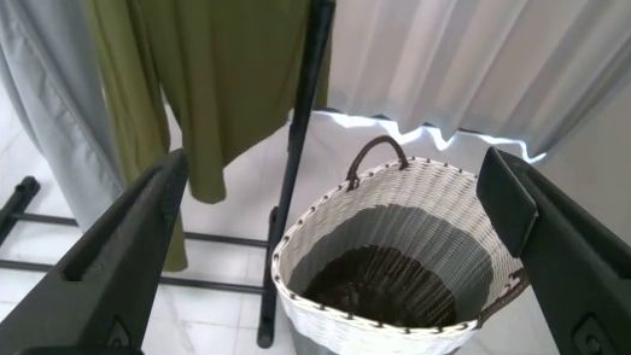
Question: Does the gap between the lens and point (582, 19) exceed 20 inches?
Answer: yes

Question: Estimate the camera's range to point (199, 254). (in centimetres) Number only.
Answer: 106.1

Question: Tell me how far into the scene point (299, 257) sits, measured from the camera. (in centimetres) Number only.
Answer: 71.5

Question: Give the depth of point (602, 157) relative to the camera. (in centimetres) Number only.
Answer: 117.2

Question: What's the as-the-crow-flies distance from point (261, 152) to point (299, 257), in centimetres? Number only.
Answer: 72.2

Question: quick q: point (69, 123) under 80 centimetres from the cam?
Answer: yes

